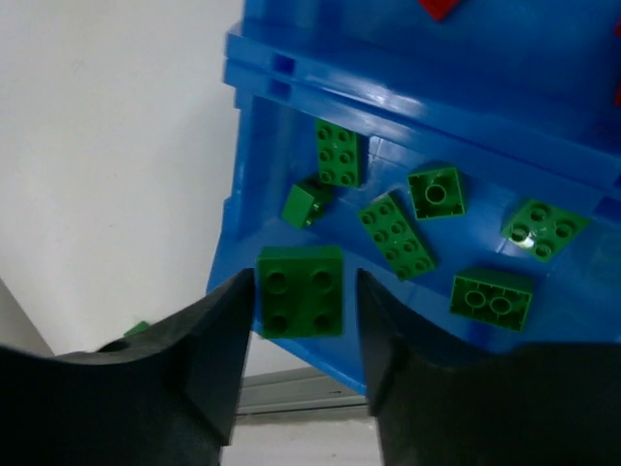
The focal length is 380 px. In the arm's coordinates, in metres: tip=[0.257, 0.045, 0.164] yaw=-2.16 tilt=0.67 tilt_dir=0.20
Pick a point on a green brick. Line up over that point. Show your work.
Green brick: pixel (301, 279)
Where the gripper would land: (304, 279)
Offset right in the picture ~ 0.005 m
Offset up in the picture ~ 0.008 m
Picture right, in the arm's axes = (cos(yaw), sin(yaw)) = (cos(-2.16), sin(-2.16)) = (-0.556, -0.831)
Picture up, in the arm's axes = (-sin(yaw), cos(yaw)) = (0.831, -0.556)
Move = offset right * picture right + offset up * picture up = 0.005 * (-0.556, -0.831) + 0.008 * (0.831, -0.556) = (0.004, -0.009) m
Goal = tip + move = (0.257, 0.045) + (0.004, -0.009) = (0.261, 0.036) m
Length of the move = sqrt(0.004**2 + (-0.009)**2) = 0.010 m
Lined up already (within 0.02 m)? 0.010 < 0.02, so yes
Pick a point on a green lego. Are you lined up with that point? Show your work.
Green lego: pixel (539, 228)
Where the gripper would land: (304, 279)
Offset right in the picture ~ 0.079 m
Offset up in the picture ~ -0.011 m, ignoring height (the point only appears above the landing spot because of the viewpoint)
Picture right, in the arm's axes = (cos(yaw), sin(yaw)) = (cos(-2.16), sin(-2.16)) = (-0.556, -0.831)
Picture up, in the arm's axes = (-sin(yaw), cos(yaw)) = (0.831, -0.556)
Move = offset right * picture right + offset up * picture up = 0.079 * (-0.556, -0.831) + (-0.011) * (0.831, -0.556) = (-0.053, -0.060) m
Goal = tip + move = (0.257, 0.045) + (-0.053, -0.060) = (0.204, -0.015) m
Length of the move = sqrt((-0.053)**2 + (-0.060)**2) = 0.080 m
Lined up (within 0.02 m)? 0.080 >= 0.02, so no
